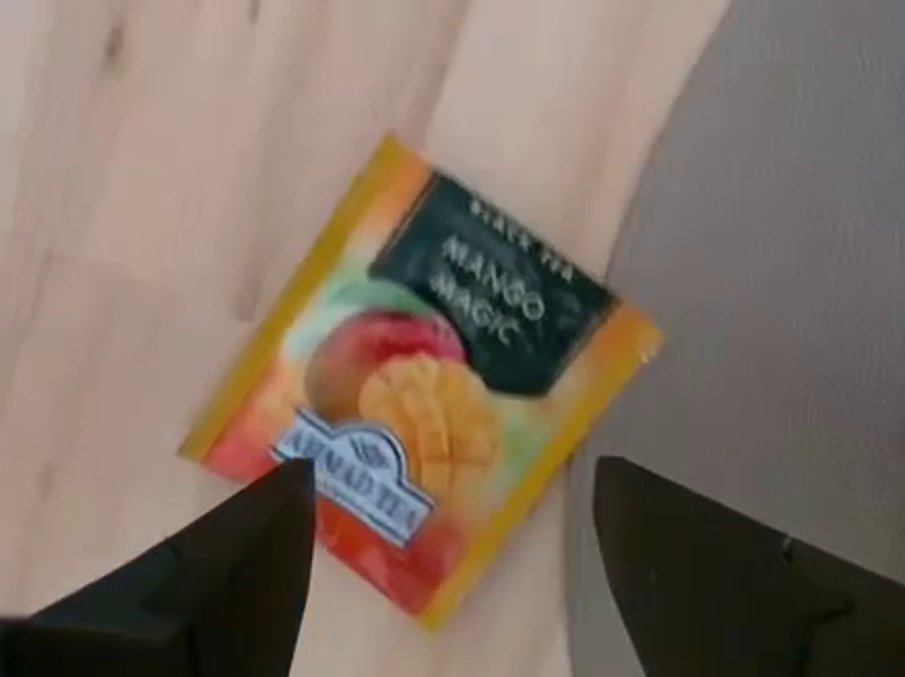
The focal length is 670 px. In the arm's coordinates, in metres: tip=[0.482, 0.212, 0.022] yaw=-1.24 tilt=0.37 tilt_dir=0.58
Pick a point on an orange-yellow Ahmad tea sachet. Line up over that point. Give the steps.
Orange-yellow Ahmad tea sachet: pixel (437, 362)
Where the gripper would land: (460, 474)
Gap right in the image ≈ -0.004 m
Gap up in the image ≈ 0.022 m
Image right, in the arm's axes = (cos(yaw), sin(yaw)) = (cos(-1.24), sin(-1.24)) = (0.325, -0.946)
Image up, in the arm's axes = (-sin(yaw), cos(yaw)) = (0.946, 0.325)
Move = gap right · image right + gap up · image up = -0.004 · (0.325, -0.946) + 0.022 · (0.946, 0.325) = (0.020, 0.011) m
Target = tip + move = (0.482, 0.212) + (0.020, 0.011) = (0.502, 0.223) m
Length of the move = √(0.020² + 0.011²) = 0.023 m
Already lined up (within 0.02 m)? 0.023 ≥ 0.02, so no
